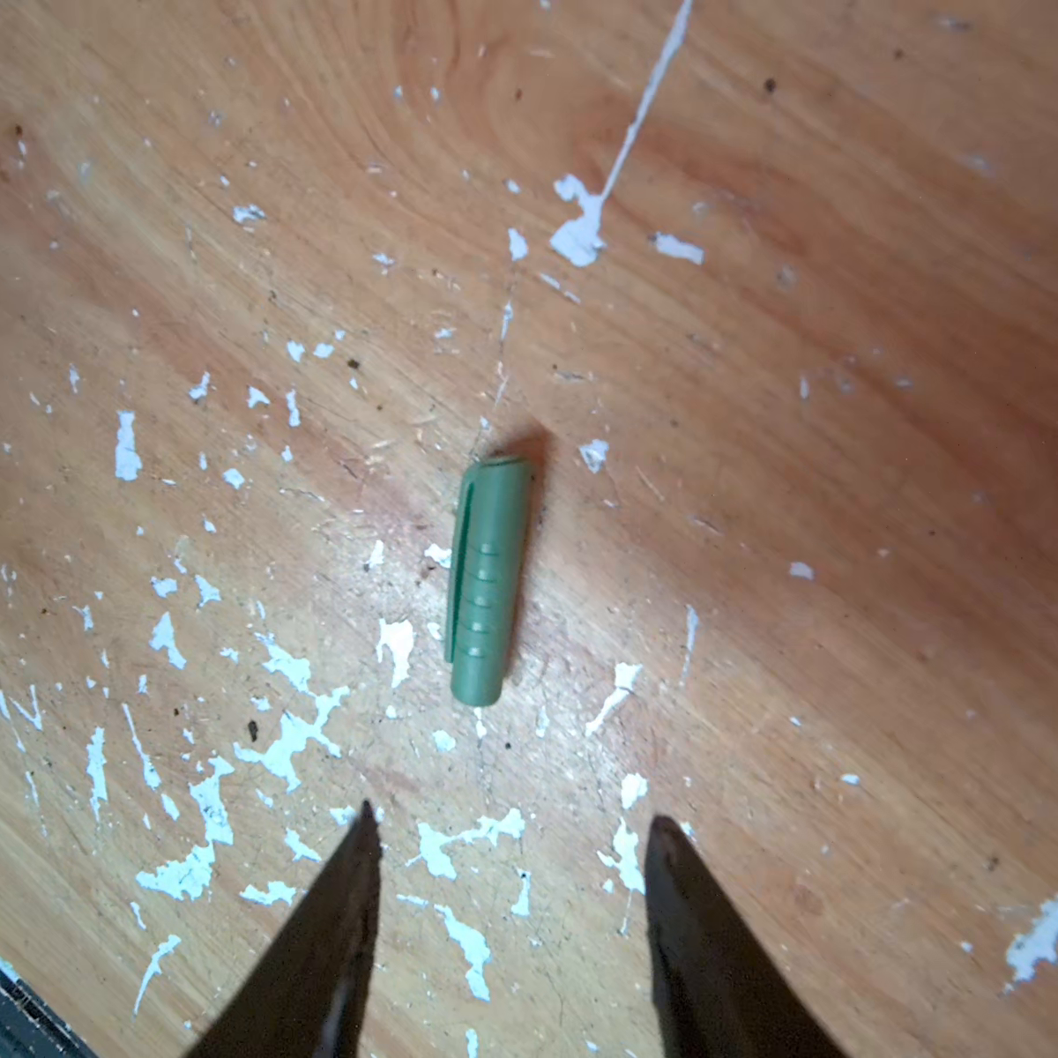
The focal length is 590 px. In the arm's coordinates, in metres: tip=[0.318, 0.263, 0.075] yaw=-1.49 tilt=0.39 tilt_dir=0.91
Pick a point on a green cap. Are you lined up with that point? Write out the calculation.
Green cap: at (492, 509)
Where the gripper would land: (572, 678)
Gap right in the image ≈ -0.017 m
Gap up in the image ≈ 0.042 m
Image right, in the arm's axes = (cos(yaw), sin(yaw)) = (cos(-1.49), sin(-1.49)) = (0.081, -0.997)
Image up, in the arm's axes = (-sin(yaw), cos(yaw)) = (0.997, 0.081)
Move = gap right * image right + gap up * image up = -0.017 * (0.081, -0.997) + 0.042 * (0.997, 0.081) = (0.040, 0.020) m
New position = tip + move = (0.318, 0.263) + (0.040, 0.020) = (0.358, 0.283) m
Distance to move = sqrt(0.040^2 + 0.020^2) = 0.045 m
Lined up (within 0.02 m)? 0.045 >= 0.02, so no
